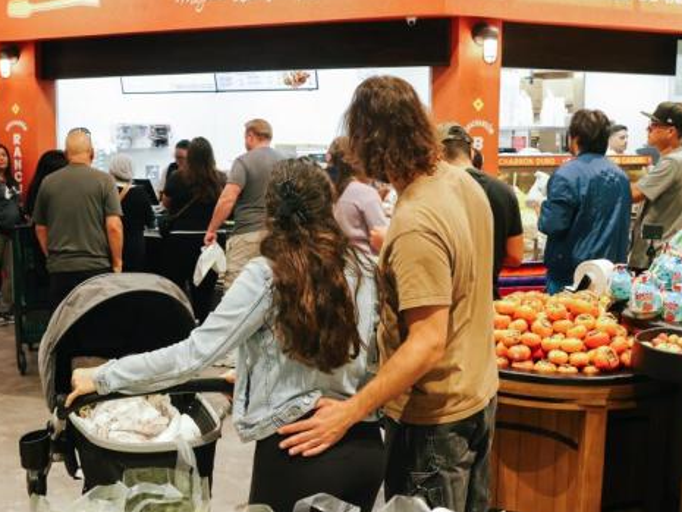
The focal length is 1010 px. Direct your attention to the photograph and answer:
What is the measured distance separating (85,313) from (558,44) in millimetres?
6385

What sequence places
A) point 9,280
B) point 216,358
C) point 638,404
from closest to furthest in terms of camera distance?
point 216,358 → point 638,404 → point 9,280

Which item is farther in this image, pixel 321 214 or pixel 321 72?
pixel 321 72

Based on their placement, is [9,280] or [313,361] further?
[9,280]

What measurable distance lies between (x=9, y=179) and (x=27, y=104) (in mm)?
824

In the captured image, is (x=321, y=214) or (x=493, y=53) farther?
(x=493, y=53)

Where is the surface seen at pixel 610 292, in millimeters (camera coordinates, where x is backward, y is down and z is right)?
(-4626, 168, 1217)

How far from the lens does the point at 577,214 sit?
5.93 meters

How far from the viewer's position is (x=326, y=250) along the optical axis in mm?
2520

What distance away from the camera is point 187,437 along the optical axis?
311 cm

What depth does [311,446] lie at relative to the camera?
254 cm

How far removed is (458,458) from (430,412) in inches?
6.6

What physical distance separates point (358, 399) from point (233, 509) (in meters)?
2.38

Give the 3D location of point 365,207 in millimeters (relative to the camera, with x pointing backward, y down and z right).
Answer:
(-6110, -289, 147)

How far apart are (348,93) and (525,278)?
301cm

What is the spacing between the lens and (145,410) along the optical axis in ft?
10.5

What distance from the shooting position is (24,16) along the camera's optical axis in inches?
382

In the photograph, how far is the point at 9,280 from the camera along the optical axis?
9.83 m

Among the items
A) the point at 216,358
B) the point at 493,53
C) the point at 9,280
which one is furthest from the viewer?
the point at 9,280

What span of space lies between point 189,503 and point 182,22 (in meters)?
7.13

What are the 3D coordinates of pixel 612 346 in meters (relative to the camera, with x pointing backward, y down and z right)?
(-4.03, 0.36, 1.07)

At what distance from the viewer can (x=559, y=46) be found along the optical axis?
8.76m

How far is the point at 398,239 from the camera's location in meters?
2.62
